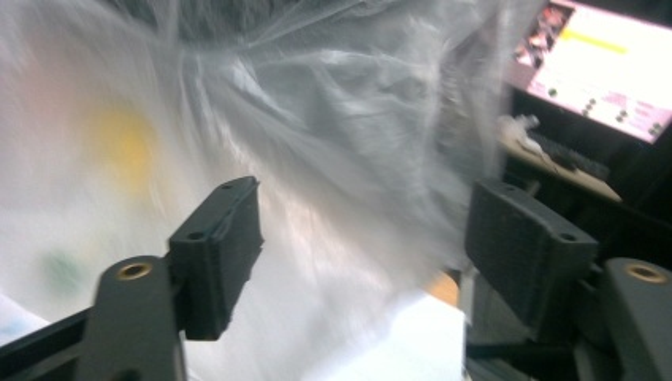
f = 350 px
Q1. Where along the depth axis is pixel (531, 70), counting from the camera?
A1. 52.1 in.

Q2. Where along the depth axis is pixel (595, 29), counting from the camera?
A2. 47.4 in.

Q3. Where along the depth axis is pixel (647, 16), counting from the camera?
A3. 44.9 in.

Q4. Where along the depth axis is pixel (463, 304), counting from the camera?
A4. 17.9 in.

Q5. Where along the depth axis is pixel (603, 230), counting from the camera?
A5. 40.6 in.

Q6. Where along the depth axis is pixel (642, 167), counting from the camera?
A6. 47.5 in.

